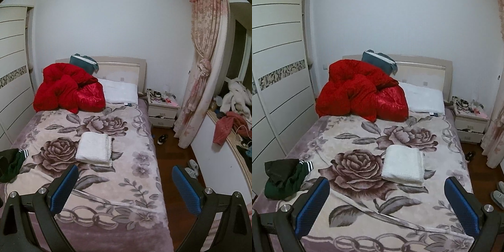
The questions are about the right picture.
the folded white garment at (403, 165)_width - 27.5 cm
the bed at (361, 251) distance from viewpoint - 52.3 cm
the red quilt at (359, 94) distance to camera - 138.9 cm
